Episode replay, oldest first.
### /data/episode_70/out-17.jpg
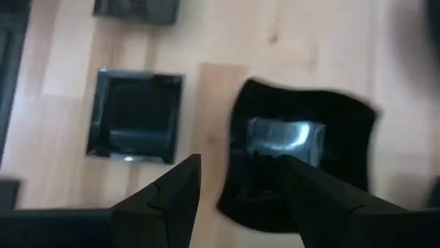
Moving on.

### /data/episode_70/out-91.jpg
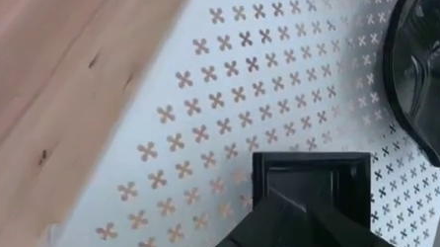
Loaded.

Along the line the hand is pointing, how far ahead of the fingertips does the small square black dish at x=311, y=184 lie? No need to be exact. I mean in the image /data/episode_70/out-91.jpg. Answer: 21 millimetres
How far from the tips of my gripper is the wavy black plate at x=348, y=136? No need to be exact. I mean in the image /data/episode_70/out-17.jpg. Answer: 74 millimetres
